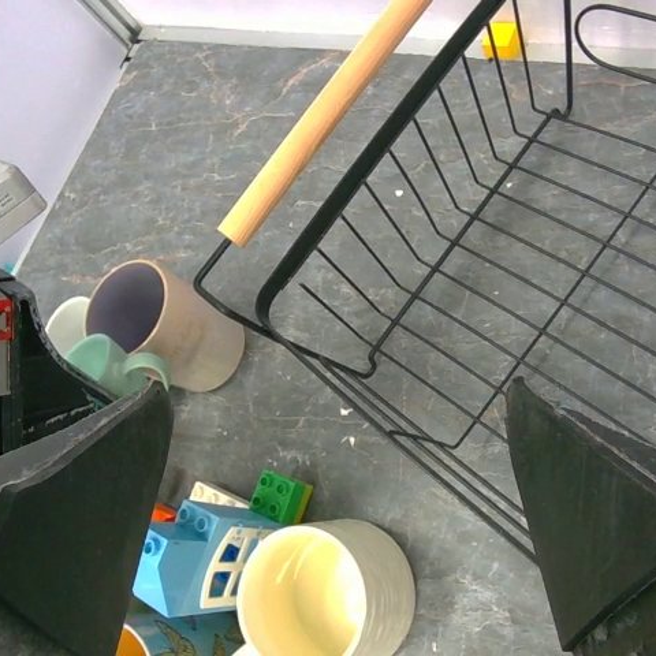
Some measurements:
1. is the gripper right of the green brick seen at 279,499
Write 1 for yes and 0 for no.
1
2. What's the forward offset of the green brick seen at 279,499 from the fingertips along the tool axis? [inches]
About 3.9 in.
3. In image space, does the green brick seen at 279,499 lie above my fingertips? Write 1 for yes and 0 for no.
0.
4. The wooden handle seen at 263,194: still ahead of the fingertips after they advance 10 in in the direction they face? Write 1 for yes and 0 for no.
0
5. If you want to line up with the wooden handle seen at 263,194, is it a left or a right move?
Left.
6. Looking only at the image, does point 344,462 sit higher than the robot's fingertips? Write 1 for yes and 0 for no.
0.
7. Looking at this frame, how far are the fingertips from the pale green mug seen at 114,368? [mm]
About 262 mm.
